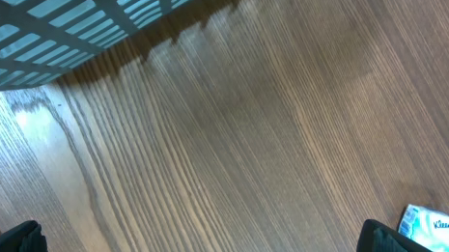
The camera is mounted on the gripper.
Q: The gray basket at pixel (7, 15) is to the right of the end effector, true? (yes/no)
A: No
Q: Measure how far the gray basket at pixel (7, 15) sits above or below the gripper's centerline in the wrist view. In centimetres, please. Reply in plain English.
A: Aligning the fingers with the gray basket at pixel (7, 15), as seen in the wrist camera, takes a vertical move of 5.6 centimetres up.
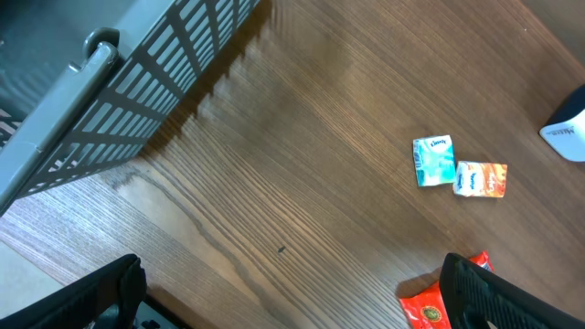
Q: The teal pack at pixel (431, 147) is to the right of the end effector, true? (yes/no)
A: Yes
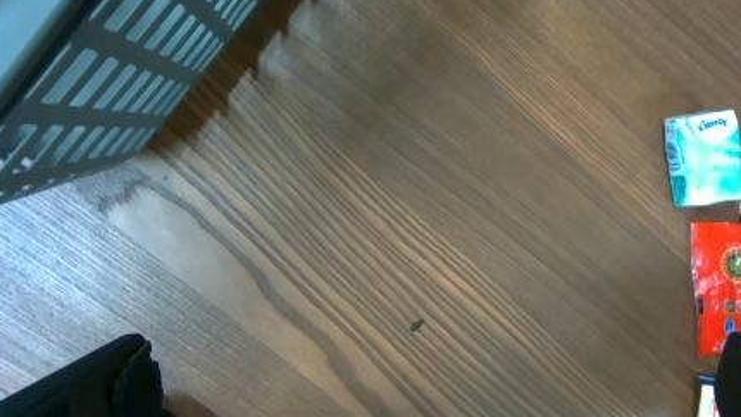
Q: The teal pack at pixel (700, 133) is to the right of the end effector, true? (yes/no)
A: Yes
